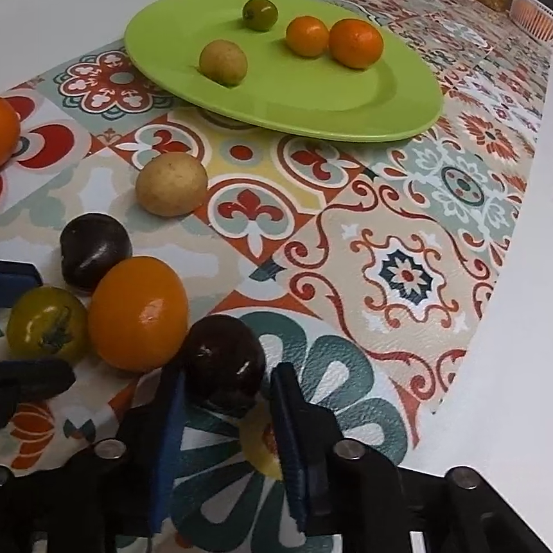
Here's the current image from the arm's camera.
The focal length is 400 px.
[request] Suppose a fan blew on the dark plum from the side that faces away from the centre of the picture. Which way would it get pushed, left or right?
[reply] Right
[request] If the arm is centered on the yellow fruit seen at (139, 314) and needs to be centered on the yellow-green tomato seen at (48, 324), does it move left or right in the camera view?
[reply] Left
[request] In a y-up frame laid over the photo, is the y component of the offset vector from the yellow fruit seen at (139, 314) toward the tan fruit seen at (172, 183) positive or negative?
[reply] Positive
